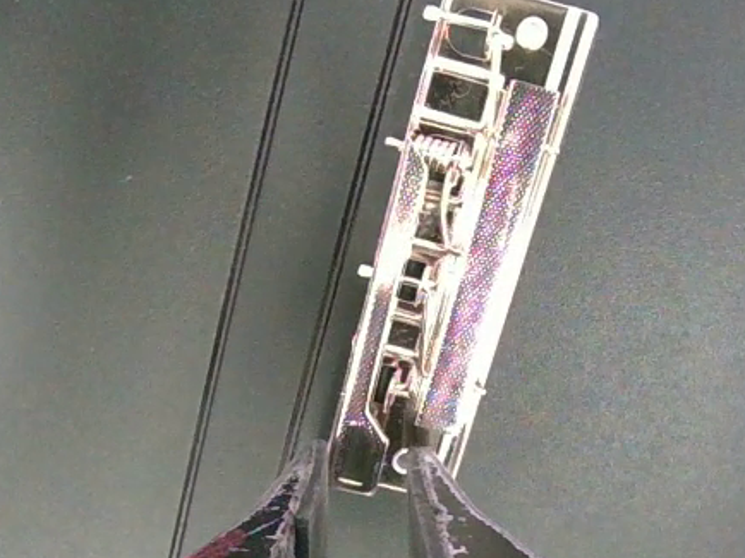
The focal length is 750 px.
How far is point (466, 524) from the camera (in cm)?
10.1
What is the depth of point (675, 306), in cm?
15.0
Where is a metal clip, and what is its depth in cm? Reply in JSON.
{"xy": [460, 232], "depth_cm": 14.6}
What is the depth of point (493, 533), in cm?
9.9
